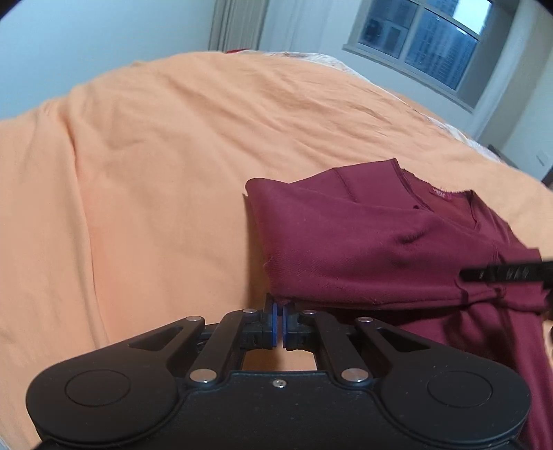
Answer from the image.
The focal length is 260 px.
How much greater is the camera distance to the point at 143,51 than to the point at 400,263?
108.8 cm
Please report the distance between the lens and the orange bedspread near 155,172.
24.5 cm
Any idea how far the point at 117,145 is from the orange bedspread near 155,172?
7.8 cm
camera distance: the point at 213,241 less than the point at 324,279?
No
